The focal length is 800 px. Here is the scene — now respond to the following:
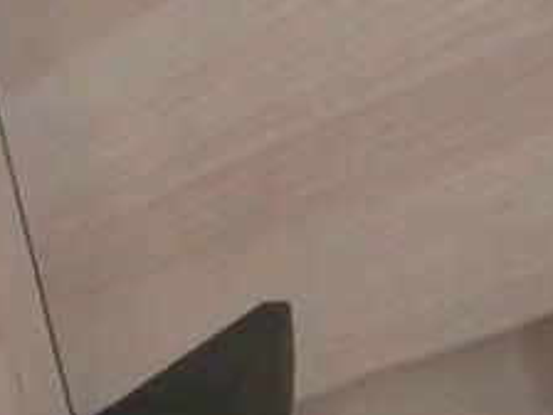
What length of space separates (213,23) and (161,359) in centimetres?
10.0

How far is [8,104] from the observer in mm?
281

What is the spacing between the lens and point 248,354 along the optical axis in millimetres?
87

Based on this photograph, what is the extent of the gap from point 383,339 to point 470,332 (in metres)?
0.02

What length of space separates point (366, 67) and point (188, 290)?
0.274 ft

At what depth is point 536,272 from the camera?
0.19m

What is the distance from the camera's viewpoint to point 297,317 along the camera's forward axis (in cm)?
22.1

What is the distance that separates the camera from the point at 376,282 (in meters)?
0.21

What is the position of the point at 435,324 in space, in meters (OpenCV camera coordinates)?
(0.041, 0.030, 0.201)

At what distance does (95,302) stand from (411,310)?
0.10 metres

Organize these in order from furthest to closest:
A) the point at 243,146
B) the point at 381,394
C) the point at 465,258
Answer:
the point at 381,394, the point at 243,146, the point at 465,258

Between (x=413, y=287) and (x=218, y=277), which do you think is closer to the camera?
(x=413, y=287)

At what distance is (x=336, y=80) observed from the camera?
218mm

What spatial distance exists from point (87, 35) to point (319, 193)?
0.324 feet

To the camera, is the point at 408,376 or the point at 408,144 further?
the point at 408,376

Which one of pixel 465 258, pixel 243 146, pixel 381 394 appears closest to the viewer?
pixel 465 258

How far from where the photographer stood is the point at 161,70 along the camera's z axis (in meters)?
0.25

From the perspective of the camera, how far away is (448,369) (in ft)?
0.79

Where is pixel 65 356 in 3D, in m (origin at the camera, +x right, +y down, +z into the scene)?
(-0.065, 0.047, 0.264)

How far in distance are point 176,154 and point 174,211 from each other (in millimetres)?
17

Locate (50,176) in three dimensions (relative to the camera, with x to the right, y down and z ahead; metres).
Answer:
(-0.071, -0.010, 0.270)

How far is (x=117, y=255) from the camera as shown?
0.26 meters

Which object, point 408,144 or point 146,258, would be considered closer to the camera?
point 408,144
